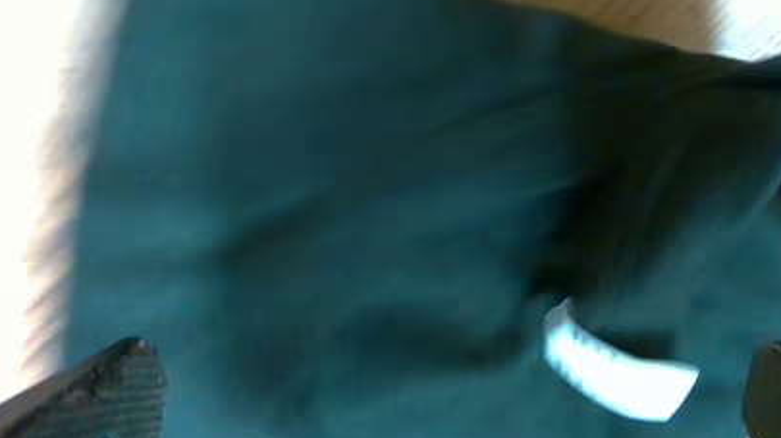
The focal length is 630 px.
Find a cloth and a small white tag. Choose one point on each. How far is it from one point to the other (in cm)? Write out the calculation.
Cloth: at (402, 163), depth ≈ 16.3 cm
Small white tag: at (637, 386), depth ≈ 14.7 cm
Offset across the image ≈ 7.7 cm
Depth offset = 16.3 − 14.7 = 1.6 cm
Straight-line distance = √(offset across the image² + depth offset²) = √(7.7² + 1.6²) = 7.9 cm
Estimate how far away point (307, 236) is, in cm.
16.7
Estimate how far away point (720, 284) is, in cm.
16.6
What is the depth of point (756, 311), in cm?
17.1
